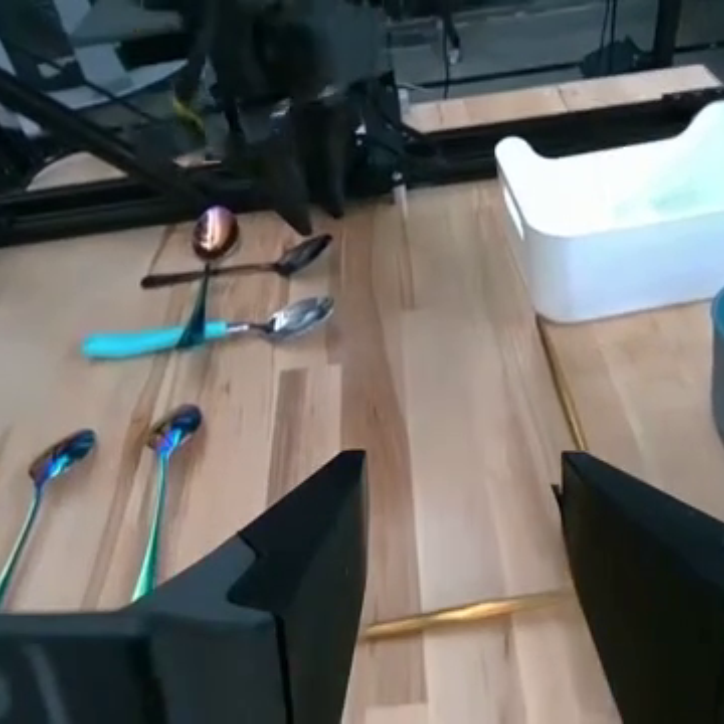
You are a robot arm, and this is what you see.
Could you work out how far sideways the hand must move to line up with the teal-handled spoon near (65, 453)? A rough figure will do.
Left 23 centimeters.
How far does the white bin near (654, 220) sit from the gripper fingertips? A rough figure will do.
About 35 centimeters.
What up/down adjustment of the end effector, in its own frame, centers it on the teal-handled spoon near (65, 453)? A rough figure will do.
Down 15 centimeters.
